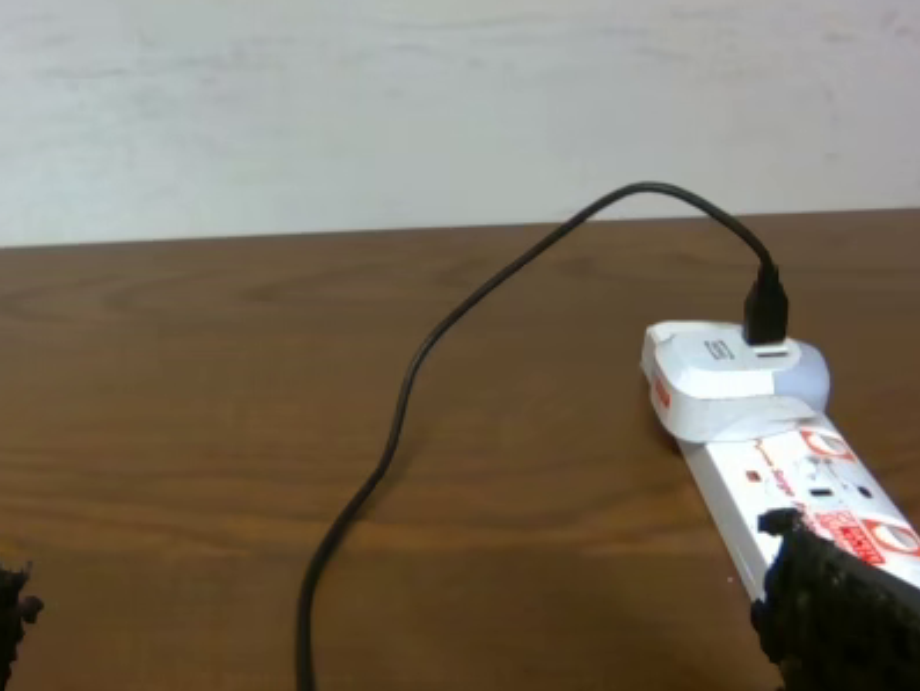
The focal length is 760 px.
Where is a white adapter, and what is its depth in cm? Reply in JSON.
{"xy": [738, 393], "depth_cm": 32.0}
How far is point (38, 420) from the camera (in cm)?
42.8
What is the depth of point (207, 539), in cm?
33.7
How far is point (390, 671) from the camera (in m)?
0.272
